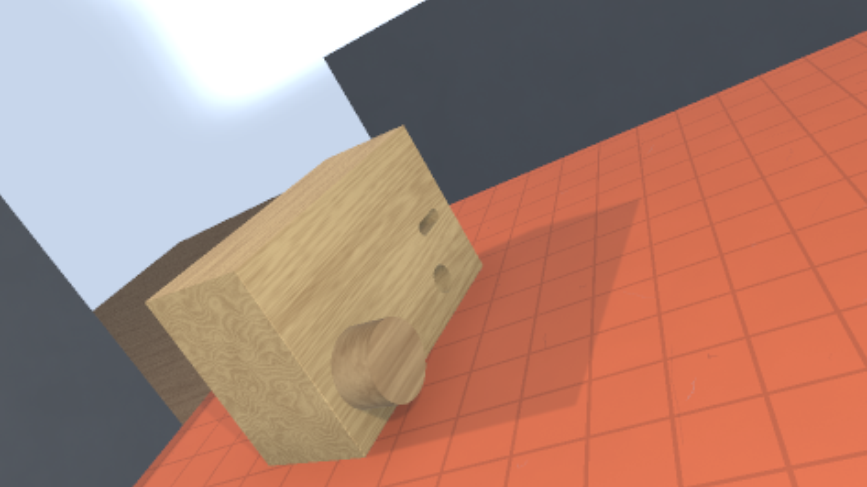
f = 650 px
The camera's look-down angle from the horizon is 18 degrees.
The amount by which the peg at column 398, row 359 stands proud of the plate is 2.4 cm.
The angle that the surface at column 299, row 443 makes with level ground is 90 degrees.
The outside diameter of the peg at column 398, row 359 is 4.2 cm.
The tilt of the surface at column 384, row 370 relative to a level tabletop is 90 degrees.
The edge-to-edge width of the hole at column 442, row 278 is 1.8 cm.
